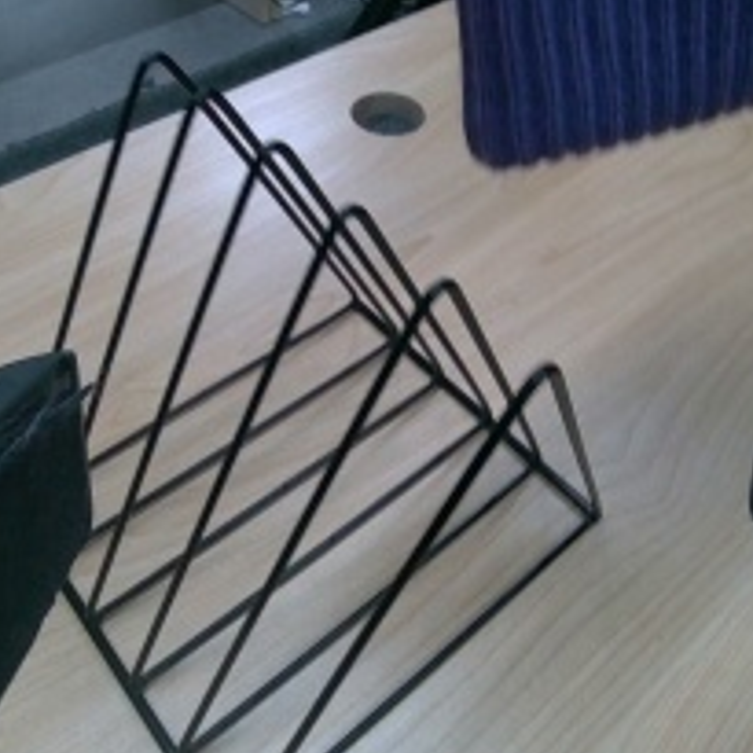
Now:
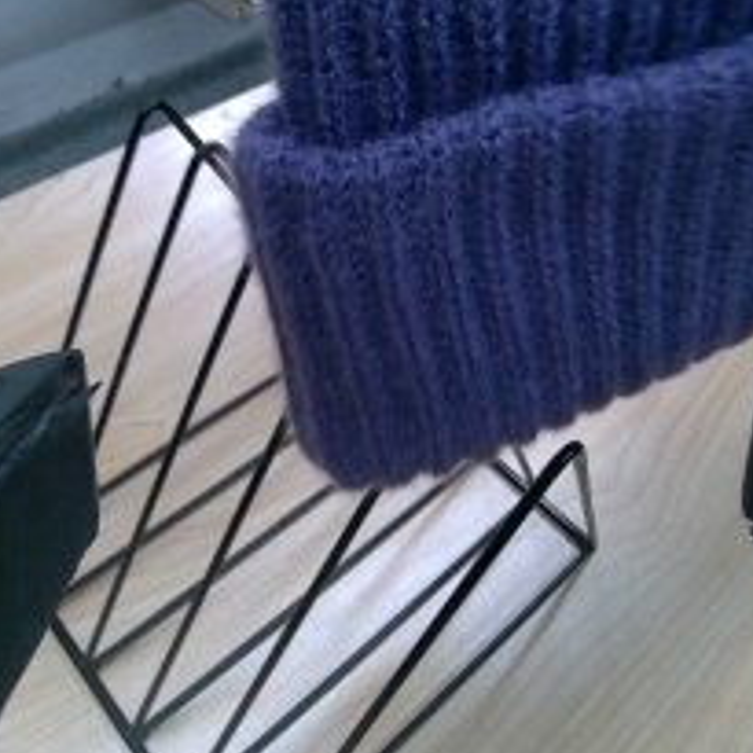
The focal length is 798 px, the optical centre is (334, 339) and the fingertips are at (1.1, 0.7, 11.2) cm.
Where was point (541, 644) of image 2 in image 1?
[543, 609]
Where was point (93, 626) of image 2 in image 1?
[94, 582]
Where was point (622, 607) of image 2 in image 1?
[625, 576]
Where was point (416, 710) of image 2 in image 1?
[415, 669]
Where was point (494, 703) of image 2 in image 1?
[493, 664]
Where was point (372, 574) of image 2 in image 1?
[374, 537]
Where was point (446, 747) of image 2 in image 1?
[444, 705]
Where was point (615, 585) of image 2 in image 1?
[619, 554]
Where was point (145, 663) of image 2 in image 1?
[142, 619]
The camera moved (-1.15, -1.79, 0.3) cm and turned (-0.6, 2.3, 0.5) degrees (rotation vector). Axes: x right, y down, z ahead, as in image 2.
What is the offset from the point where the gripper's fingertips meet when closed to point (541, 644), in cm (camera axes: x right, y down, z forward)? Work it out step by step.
Same point in image 1: (543, 609)
Lens distortion: small
With the camera's turn undone = (543, 609) rotated by (0.6, -2.3, -0.5) degrees = (511, 595)
Parallax in y = 595 - 644 = -49 px
Pixels from centre = 595 - 339 = 256 px
Depth = (focal length * move down - pixels from centre * move ahead) / parallax = (798 * (-1.79) - 256 * 0.3) / (-49) = (-1428.42 - 76.8) / (-49) = -1505.22 / (-49) = 30.7 cm
Right of the camera = (x - centre x) * depth / focal length = (541 - 334) * 30.7 / 798 = 8.0 cm
Down from the camera = (y - centre y) * depth / focal length = (644 - 339) * 30.7 / 798 = 11.7 cm
From the fingertips = (right, down, depth) - fingertips = (8.0, 11.7, 30.7) - (1.1, 0.7, 11.2) = (6.9, 11.0, 19.5) cm
Between the fingers? no
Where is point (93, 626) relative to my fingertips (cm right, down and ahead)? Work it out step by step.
Same point in image 1: (94, 582)
Lens distortion: small
With the camera's turn undone = (94, 582) rotated by (0.6, -2.3, -0.5) degrees = (62, 578)
Parallax in y = 578 - 626 = -48 px
Pixels from centre = 578 - 339 = 239 px
Depth = (focal length * move down - pixels from centre * move ahead) / parallax = (798 * (-1.79) - 239 * 0.3) / (-48) = (-1428.42 - 71.7) / (-48) = -1500.12 / (-48) = 31.3 cm
Right of the camera = (x - centre x) * depth / focal length = (93 - 334) * 31.3 / 798 = -9.5 cm
Down from the camera = (y - centre y) * depth / focal length = (626 - 339) * 31.3 / 798 = 11.3 cm
From the fingertips = (right, down, depth) - fingertips = (-9.5, 11.3, 31.3) - (1.1, 0.7, 11.2) = (-10.6, 10.6, 20.1) cm
Between the fingers? no
